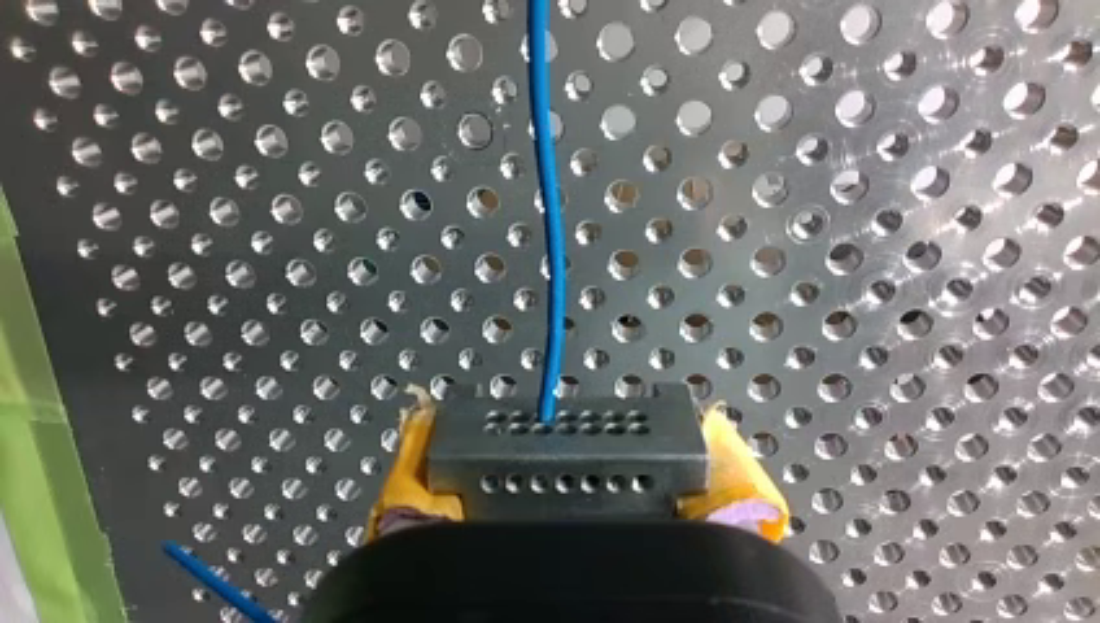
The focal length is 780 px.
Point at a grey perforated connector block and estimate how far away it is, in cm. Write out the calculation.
Pixel: (608, 463)
Opposite edges: (429, 451), (706, 451)
Size in the image = 706 - 429 = 277 px
Physical size ≈ 4.2 cm
Depth = focal length × physical size / size in the image = 780 × 4.2 / 277 = 11.8 cm
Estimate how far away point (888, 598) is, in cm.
26.5
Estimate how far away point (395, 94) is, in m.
0.22
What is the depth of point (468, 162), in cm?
22.1
